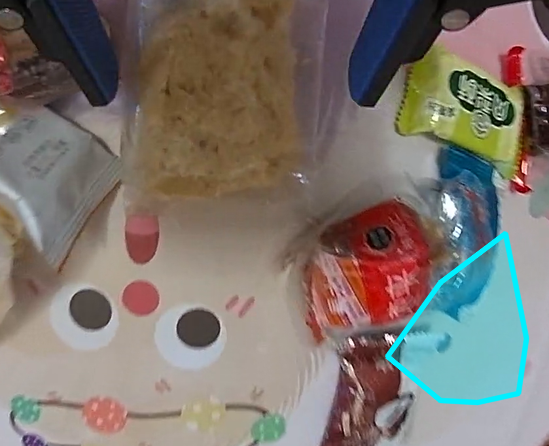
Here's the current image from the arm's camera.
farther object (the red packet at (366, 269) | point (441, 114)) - point (441, 114)
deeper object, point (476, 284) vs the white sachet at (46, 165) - point (476, 284)
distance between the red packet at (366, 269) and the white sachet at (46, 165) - 11.1 cm
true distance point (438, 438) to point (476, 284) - 10.9 cm
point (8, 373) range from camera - 13.8 cm
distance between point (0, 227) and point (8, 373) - 8.7 cm
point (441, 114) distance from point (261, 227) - 9.2 cm
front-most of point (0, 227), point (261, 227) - point (0, 227)
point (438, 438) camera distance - 20.2 cm
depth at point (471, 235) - 15.8 cm
